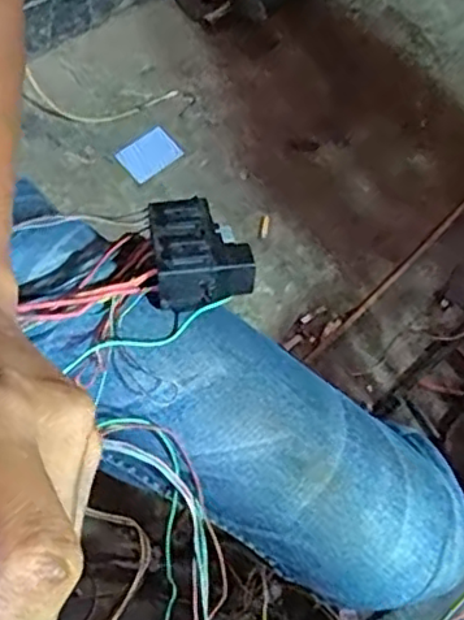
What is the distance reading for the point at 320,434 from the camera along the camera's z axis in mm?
429

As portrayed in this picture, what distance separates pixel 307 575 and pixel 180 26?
98.0 cm

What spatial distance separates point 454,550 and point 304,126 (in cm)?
82.3

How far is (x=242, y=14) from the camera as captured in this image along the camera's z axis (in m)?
1.213

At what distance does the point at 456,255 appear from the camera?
107.9 cm

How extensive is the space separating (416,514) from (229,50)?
37.81 inches

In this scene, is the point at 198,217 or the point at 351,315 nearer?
the point at 198,217

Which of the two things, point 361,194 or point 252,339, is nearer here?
point 252,339

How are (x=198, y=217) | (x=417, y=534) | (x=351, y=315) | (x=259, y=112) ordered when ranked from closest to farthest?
1. (x=417, y=534)
2. (x=198, y=217)
3. (x=351, y=315)
4. (x=259, y=112)

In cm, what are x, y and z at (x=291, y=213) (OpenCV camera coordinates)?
(8.7, -14.2, 108.4)

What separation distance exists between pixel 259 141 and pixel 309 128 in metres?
0.085

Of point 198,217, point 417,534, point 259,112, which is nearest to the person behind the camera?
point 417,534

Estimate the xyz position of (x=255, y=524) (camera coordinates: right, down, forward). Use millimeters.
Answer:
(13, 127, 435)

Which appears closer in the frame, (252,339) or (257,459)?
(257,459)

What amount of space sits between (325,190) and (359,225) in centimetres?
7.5

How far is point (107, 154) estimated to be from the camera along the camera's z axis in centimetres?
108.4

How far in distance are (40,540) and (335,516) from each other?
280mm

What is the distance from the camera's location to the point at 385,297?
3.419ft

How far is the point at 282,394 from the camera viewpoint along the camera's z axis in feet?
1.443

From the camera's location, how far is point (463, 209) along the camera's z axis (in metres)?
1.127

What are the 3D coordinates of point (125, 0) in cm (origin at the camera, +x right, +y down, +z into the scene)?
(-17.4, -50.4, 117.7)

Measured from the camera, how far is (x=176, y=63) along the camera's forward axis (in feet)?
3.776

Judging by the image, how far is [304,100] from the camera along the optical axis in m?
1.170
